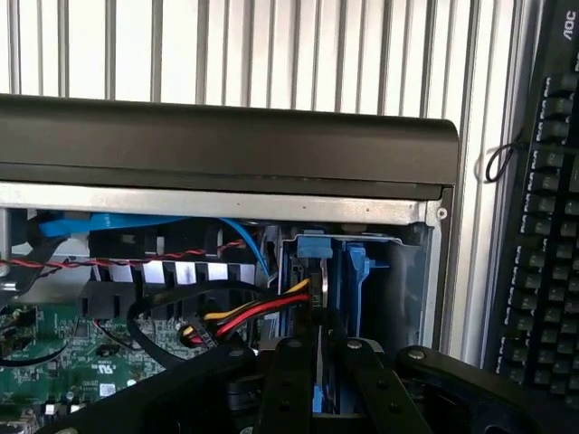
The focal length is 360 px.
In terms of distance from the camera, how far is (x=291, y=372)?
8.7cm

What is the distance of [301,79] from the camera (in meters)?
0.32

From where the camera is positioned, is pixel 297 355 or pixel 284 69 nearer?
pixel 297 355

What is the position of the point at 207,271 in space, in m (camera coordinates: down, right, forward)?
(0.033, -0.053, 0.232)

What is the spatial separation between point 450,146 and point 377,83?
0.19m

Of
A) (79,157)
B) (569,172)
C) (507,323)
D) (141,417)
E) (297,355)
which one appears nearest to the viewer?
(141,417)

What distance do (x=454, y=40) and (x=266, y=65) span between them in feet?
0.57

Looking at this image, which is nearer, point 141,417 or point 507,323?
point 141,417

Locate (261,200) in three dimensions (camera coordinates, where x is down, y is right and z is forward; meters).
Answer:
(-0.009, -0.012, 0.155)

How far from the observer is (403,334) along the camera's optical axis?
0.20 meters

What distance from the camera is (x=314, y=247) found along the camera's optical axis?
169 mm

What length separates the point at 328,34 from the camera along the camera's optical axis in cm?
31.7

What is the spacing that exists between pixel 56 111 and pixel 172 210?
6.4 centimetres

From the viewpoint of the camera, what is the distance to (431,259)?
6.39 inches

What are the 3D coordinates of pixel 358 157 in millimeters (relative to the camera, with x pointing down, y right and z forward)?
(-27, 30, 154)

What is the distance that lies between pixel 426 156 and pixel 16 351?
1.191 feet

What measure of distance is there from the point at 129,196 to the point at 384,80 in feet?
0.85

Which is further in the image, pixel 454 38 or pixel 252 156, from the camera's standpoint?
pixel 454 38

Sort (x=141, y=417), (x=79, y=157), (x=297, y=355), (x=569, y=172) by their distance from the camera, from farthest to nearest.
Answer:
(x=569, y=172), (x=79, y=157), (x=297, y=355), (x=141, y=417)

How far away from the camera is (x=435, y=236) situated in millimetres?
161

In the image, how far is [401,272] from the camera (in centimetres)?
20.6

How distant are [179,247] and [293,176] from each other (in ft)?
0.34

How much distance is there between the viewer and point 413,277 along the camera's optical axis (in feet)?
0.61
